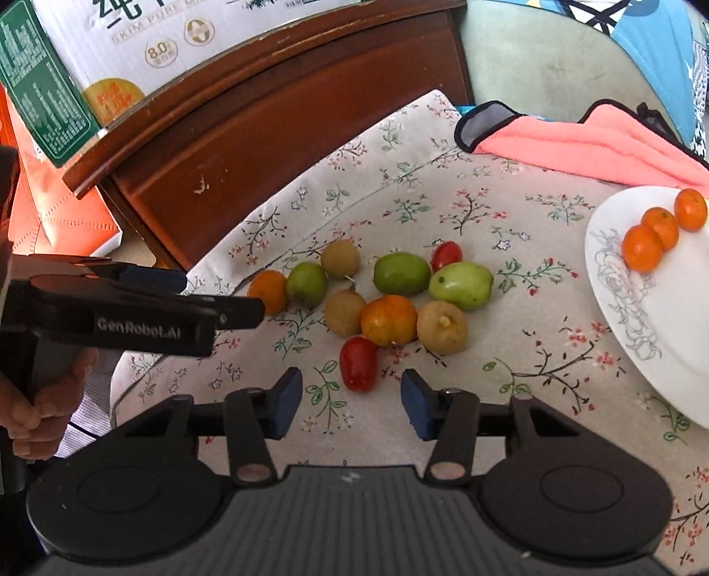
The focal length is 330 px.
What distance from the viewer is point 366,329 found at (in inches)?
7.12

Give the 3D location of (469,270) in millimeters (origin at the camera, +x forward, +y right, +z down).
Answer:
(176, 67, -15)

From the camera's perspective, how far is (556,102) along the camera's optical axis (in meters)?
0.30

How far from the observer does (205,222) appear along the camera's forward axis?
29.4 cm

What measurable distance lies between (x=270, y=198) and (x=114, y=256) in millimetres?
242

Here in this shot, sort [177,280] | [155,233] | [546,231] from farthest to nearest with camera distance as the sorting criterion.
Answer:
[155,233] → [177,280] → [546,231]

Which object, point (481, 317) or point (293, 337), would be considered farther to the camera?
point (293, 337)

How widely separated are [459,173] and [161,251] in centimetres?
30.1

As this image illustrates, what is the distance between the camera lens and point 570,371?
13.9 centimetres

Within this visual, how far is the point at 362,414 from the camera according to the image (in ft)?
0.56

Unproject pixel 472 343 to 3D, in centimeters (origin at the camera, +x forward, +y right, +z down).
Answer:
(17.4, 6.8, 2.5)

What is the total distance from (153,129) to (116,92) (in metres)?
0.06

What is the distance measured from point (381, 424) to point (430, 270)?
9.8 cm

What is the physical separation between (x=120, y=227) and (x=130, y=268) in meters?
0.16

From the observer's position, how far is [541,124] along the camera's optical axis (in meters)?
0.23

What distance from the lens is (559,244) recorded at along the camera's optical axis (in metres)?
0.19

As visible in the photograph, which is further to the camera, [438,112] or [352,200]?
[438,112]

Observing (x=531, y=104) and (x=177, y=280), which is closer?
(x=177, y=280)

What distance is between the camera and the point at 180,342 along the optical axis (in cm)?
12.0

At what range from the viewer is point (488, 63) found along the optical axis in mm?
339

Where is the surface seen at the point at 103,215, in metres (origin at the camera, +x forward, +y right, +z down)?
(0.287, -0.277, -0.093)

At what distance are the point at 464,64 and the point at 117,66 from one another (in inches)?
16.89

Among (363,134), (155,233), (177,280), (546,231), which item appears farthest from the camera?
(363,134)
